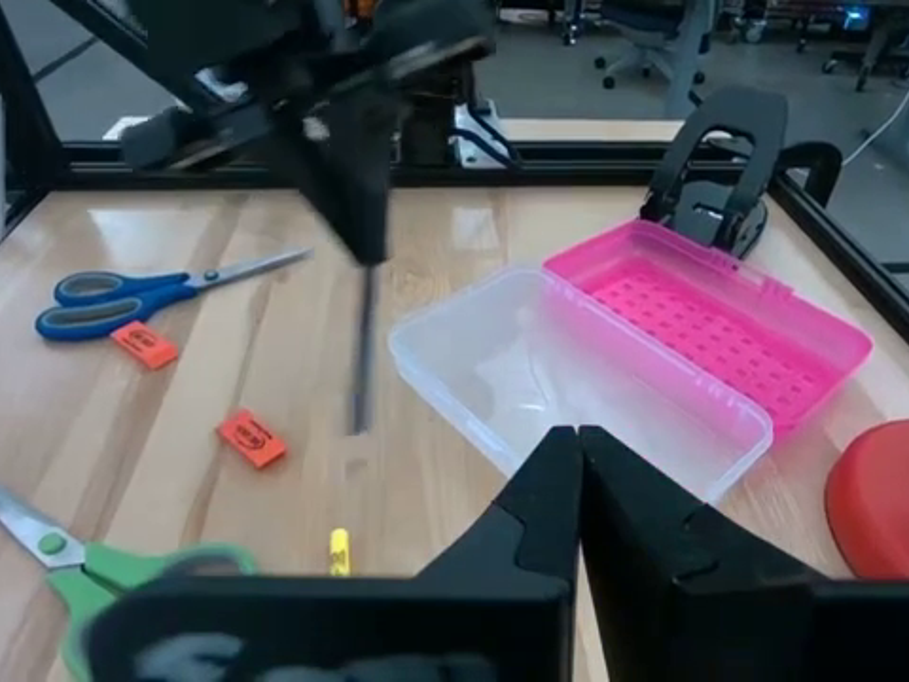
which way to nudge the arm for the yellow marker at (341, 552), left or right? left
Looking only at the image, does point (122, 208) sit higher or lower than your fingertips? higher
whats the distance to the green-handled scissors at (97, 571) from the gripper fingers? roughly 28.7 cm
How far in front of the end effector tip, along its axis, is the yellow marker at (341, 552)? roughly 15.2 cm
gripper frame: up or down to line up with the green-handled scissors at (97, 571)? down
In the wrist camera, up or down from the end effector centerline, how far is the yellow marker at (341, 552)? down by 14.8 cm
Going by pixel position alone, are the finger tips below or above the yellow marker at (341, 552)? above
